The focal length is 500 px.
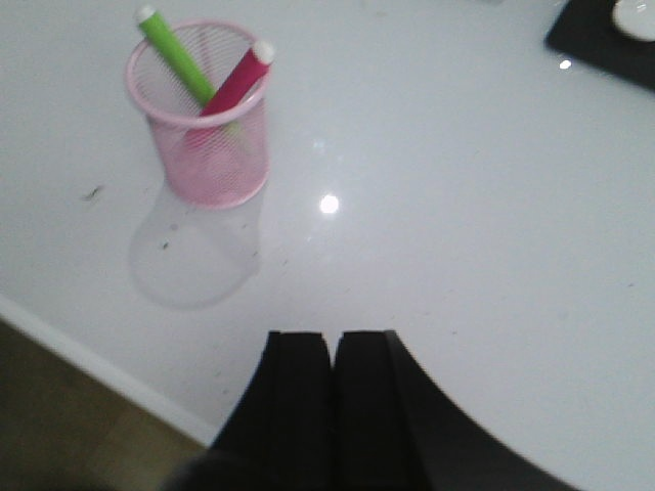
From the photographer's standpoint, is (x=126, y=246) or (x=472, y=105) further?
(x=472, y=105)

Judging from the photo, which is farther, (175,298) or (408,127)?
(408,127)

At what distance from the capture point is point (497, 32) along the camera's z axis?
1.646 ft

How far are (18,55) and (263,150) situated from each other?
0.263m

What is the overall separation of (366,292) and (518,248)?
0.122 m

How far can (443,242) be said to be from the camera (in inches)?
15.08

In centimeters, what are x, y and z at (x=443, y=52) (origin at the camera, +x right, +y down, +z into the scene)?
(11.4, -17.3, 48.5)

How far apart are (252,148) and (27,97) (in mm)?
228

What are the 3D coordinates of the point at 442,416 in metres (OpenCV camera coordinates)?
(0.020, 0.030, 0.084)

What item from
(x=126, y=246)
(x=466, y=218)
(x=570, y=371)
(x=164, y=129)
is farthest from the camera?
(x=466, y=218)

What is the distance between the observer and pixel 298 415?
0.287 feet

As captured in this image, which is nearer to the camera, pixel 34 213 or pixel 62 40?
pixel 34 213

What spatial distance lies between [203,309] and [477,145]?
26.2 centimetres

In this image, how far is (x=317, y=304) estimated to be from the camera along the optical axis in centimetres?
35.4

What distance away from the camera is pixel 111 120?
0.428m

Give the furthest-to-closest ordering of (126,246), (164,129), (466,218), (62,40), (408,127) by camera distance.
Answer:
(62,40) → (408,127) → (466,218) → (126,246) → (164,129)

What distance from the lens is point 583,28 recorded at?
0.506 metres

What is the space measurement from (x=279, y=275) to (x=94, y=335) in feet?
0.422

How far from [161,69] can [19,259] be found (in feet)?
0.553

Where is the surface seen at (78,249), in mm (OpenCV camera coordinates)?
(-178, 11, 367)

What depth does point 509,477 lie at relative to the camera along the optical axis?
0.232ft

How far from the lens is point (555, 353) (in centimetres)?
34.4

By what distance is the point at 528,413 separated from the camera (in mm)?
324
